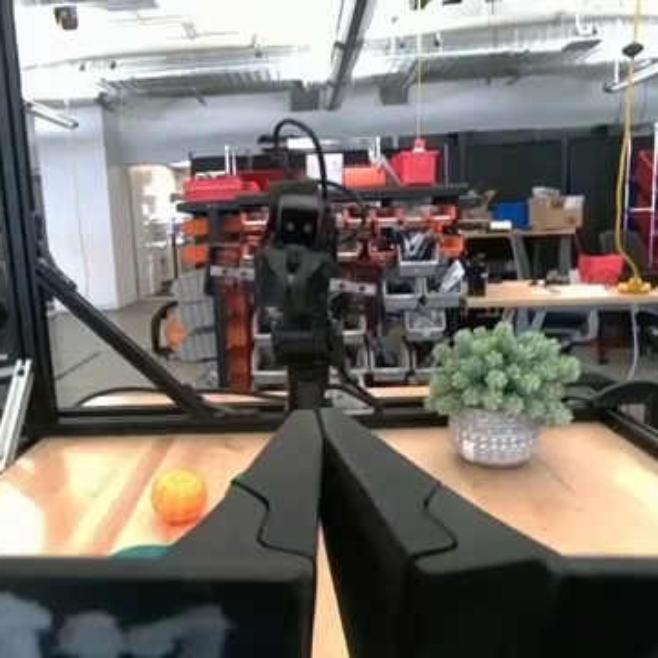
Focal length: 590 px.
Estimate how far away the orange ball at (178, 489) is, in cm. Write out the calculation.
True size ≈ 4.6 cm
Edge pixels: (178, 470), (178, 523)
Size in the image = 523 - 470 = 53 px
Depth = focal length · true size / size in the image = 590 · 4.6 / 53 = 51.2 cm
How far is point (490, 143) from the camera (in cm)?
365.3
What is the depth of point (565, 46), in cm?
425.5
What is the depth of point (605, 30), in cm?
421.6
